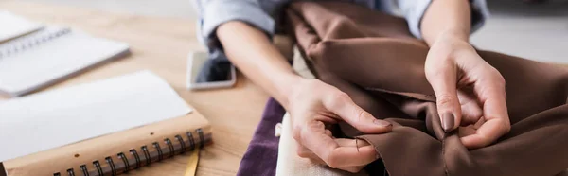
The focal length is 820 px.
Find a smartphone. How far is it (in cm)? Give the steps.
Position in the image: (209, 72)
Edges: (187, 68), (236, 78)
Size in the image = √((236 − 187)² + (78 − 68)²) = 50 px
Actual size ≈ 7.0 cm
Distance = focal length × actual size / size in the image = 820 × 7.0 / 50 = 114.8 cm
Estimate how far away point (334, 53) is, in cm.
94.3
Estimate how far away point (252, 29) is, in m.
1.151
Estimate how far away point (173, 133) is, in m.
0.952
